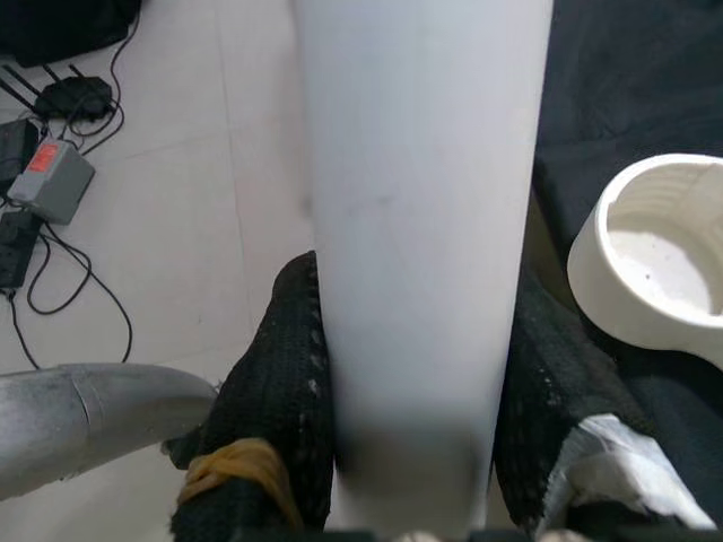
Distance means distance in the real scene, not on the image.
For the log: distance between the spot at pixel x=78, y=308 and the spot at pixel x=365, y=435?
106.0 centimeters
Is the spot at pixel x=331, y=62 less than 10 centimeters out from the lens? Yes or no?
yes
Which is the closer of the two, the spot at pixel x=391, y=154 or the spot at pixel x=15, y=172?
the spot at pixel x=391, y=154
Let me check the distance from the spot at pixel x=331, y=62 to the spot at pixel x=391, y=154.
1.3 centimeters
